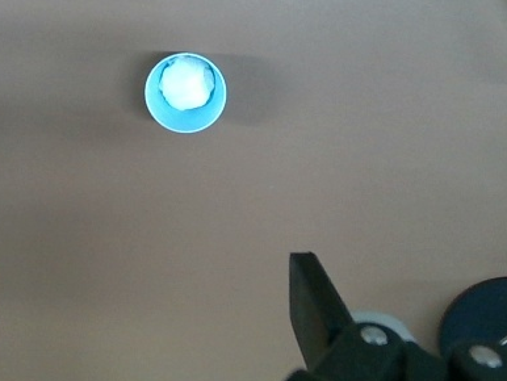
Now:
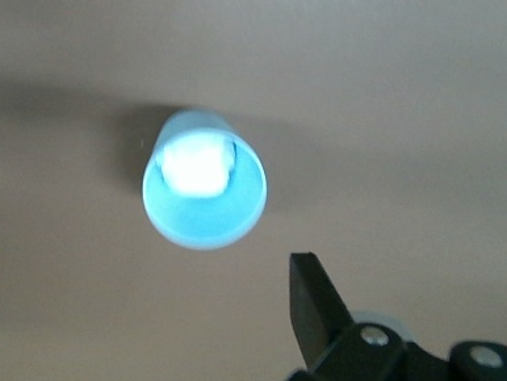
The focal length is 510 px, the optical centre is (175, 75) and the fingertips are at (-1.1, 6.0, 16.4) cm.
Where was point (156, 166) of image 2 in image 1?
[158, 88]
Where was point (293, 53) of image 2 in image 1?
[249, 6]
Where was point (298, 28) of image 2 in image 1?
out of view
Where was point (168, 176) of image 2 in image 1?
[168, 96]
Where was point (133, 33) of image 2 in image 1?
[137, 4]
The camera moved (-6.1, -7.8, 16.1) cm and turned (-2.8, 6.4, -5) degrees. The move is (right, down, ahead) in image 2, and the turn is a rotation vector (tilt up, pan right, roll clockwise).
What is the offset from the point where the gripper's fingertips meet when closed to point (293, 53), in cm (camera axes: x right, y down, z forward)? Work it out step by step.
In image 1: (249, 6)
Lens distortion: small
Without the rotation = (249, 6) rotated by (2.8, -6.4, 5) degrees = (199, -14)
Disparity in x = 199 - 293 = -94 px
Pixels from centre = 199 - 175 = 24 px
Depth = (focal length * move right - pixels from centre * move ahead) / disparity = (510 * (-6.1) - 24 * 16.1) / (-94) = (-3111 - 386.4) / (-94) = -3497.4 / (-94) = 37.2 cm
Right of the camera = (x - centre x) * depth / focal length = (293 - 175) * 37.2 / 510 = 8.6 cm
Down from the camera = (y - centre y) * depth / focal length = (53 - 75) * 37.2 / 510 = -1.6 cm
From the fingertips = (right, down, depth) - fingertips = (8.6, -1.6, 37.2) - (-1.1, 6.0, 16.4) = (9.7, -7.6, 20.8) cm
Would closing now pinch that exact spot? no
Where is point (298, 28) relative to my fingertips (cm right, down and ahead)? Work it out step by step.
In image 1: out of view, so can't triangulate
Depth by eye ≈ 37.2 cm
Right of the camera = (x - centre x) * depth / focal length = (298 - 175) * 37.2 / 510 = 9.0 cm
Down from the camera = (y - centre y) * depth / focal length = (28 - 75) * 37.2 / 510 = -3.4 cm
From the fingertips = (right, down, depth) - fingertips = (9.0, -3.4, 37.2) - (-1.1, 6.0, 16.4) = (10.1, -9.4, 20.8) cm
Would closing now pinch that exact spot? no
